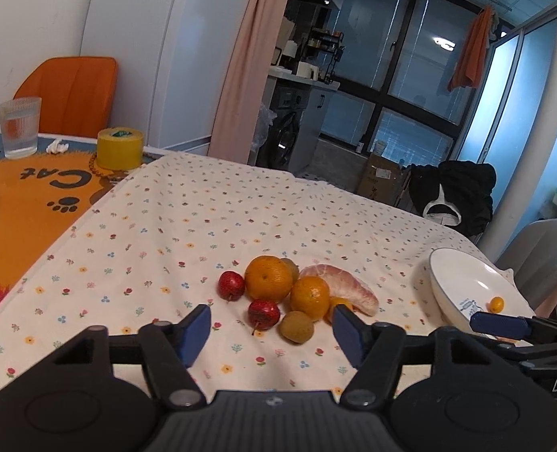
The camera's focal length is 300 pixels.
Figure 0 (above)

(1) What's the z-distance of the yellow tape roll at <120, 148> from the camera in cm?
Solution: 39.9 centimeters
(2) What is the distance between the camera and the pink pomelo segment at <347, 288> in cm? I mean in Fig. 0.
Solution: 29.1 centimeters
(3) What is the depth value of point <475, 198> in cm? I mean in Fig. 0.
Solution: 108.6 centimeters
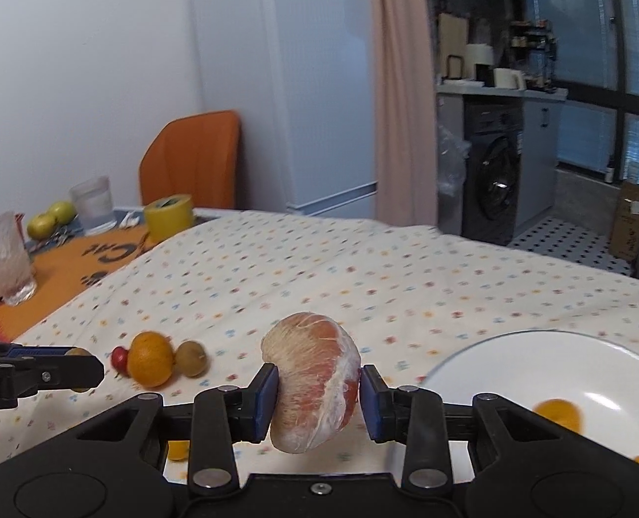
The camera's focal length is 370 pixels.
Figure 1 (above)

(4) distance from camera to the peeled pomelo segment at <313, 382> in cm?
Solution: 12.7 centimeters
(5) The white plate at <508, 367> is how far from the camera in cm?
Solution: 20.5 centimeters
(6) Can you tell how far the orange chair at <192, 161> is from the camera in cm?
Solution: 117.5 centimeters
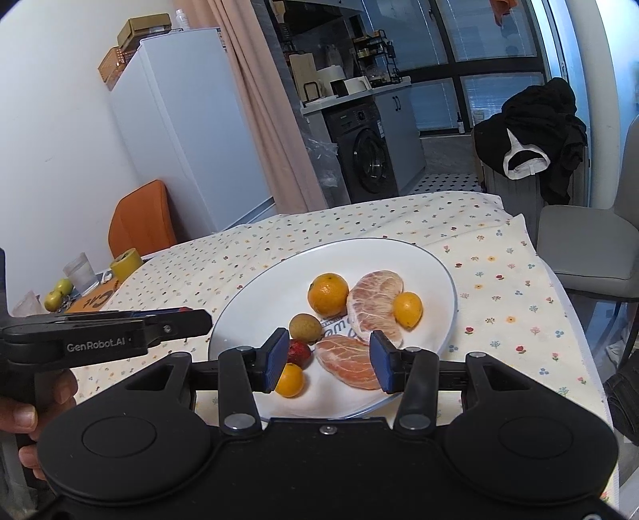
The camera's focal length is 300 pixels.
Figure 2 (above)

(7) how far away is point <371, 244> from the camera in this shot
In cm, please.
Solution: 29.7 centimeters
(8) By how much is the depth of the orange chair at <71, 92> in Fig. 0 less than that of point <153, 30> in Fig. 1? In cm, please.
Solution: 27.8 centimeters
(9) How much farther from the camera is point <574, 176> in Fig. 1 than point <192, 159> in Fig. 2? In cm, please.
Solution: 109.4 centimeters
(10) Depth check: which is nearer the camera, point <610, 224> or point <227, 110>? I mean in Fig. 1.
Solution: point <227, 110>
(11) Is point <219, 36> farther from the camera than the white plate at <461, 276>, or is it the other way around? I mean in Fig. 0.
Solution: point <219, 36>
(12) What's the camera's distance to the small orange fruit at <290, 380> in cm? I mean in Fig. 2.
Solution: 19.8 centimeters
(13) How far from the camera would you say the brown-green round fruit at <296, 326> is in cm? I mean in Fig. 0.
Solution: 22.6 centimeters
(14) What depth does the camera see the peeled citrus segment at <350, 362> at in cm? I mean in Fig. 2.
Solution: 19.3 centimeters
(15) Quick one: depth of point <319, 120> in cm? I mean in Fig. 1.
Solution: 99.8 centimeters
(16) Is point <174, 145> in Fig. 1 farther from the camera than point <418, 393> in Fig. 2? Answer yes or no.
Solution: yes
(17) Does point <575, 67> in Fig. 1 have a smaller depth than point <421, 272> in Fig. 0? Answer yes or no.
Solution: no
